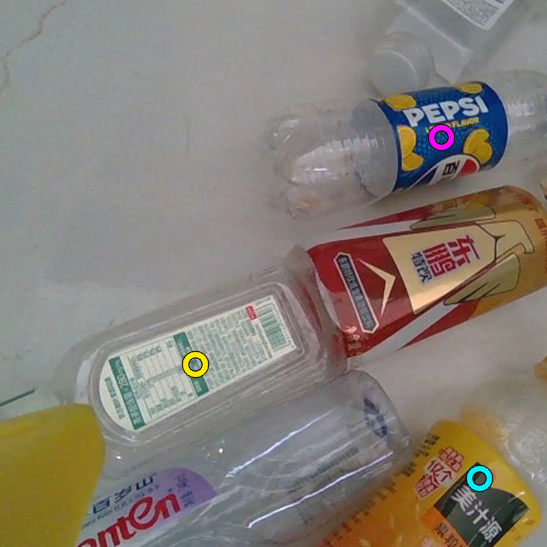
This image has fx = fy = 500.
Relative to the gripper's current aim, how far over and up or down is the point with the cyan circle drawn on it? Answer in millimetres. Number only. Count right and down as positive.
+58, +114

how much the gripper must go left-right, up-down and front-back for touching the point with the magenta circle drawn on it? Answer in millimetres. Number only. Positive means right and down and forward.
+53, -5, +206

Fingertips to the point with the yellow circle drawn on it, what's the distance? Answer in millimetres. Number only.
125

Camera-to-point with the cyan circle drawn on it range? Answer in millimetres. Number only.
215

